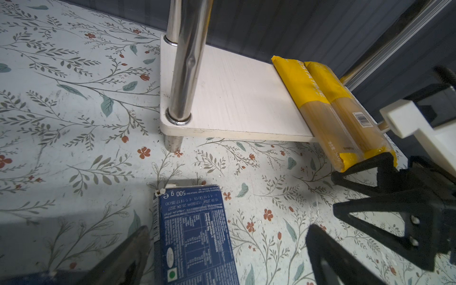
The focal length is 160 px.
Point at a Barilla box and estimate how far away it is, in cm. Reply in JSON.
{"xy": [193, 249], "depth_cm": 15.3}
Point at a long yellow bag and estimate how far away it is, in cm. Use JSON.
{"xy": [341, 149], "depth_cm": 24.4}
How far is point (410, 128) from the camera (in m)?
0.154
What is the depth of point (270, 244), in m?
0.217
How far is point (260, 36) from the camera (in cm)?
51.1
